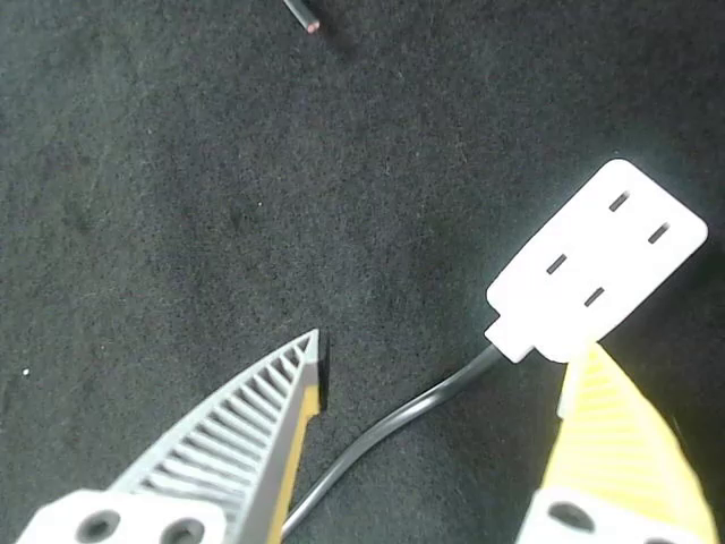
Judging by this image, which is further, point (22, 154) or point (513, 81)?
point (22, 154)

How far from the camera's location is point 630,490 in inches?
3.12

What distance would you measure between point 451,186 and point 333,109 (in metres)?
0.046

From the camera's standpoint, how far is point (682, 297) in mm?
136

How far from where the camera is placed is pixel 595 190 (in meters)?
0.129

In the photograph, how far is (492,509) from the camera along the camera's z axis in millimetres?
145

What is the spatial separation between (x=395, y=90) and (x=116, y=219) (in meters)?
0.107

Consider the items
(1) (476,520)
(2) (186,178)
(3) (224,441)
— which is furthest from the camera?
(2) (186,178)

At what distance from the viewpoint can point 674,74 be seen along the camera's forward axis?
14.1 cm

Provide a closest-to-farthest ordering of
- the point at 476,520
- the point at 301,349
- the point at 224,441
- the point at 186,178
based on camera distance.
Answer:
the point at 224,441, the point at 301,349, the point at 476,520, the point at 186,178

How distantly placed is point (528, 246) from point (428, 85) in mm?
60

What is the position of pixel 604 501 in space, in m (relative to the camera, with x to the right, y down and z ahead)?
(0.037, 0.035, 0.078)

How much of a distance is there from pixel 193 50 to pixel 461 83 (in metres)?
0.093

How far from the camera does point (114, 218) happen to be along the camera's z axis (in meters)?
0.182

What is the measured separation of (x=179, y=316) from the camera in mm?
173

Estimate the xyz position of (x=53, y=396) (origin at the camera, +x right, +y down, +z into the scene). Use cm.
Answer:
(-11.1, 4.5, 18.5)

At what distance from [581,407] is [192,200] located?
0.135 m

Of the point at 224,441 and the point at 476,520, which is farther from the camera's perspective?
the point at 476,520

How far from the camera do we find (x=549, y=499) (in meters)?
0.076

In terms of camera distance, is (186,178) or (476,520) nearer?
(476,520)

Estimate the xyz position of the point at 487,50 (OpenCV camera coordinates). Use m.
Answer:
(0.038, -0.066, 0.153)

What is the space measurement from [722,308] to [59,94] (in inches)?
8.93

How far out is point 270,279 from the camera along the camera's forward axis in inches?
6.53
